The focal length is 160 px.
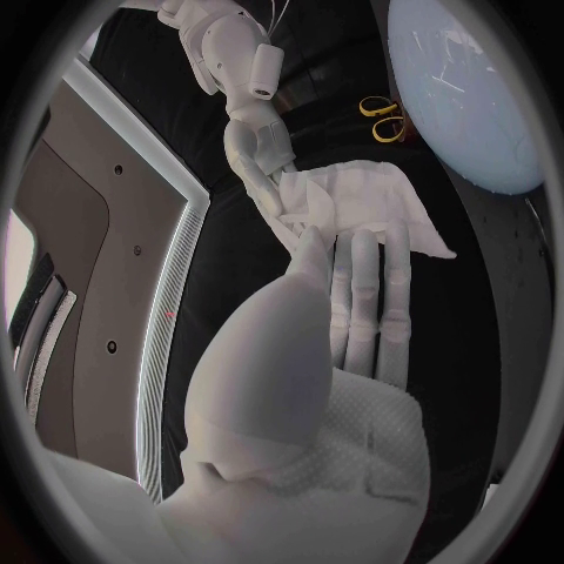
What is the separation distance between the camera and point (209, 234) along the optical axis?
1238 millimetres

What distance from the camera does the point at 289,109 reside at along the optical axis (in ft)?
2.82

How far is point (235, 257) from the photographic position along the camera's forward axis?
0.96m

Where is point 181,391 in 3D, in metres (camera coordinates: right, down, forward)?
(-0.711, 0.607, 0.880)

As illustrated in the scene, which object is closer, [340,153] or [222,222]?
[340,153]

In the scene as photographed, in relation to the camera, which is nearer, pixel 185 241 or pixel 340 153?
pixel 340 153

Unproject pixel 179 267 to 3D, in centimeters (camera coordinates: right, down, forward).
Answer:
(-88.8, -11.0, 118.6)

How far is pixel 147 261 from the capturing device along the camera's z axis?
0.95 m

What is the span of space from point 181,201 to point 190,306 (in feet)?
2.53

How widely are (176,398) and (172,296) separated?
0.64 meters

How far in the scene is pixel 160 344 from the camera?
3.281 feet

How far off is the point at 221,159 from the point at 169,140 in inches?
21.34

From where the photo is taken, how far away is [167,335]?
3.471ft

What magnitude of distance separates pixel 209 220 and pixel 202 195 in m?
0.28

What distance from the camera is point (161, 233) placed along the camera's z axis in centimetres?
104.9

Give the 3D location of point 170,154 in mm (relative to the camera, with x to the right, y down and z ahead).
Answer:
(-1030, -946, 1063)

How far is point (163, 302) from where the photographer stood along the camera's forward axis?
1.06 meters

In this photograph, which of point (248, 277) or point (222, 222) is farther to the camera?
point (222, 222)

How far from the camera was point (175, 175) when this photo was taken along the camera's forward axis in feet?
3.70

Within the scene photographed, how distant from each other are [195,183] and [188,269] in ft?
2.25

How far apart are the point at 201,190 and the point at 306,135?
1077 mm
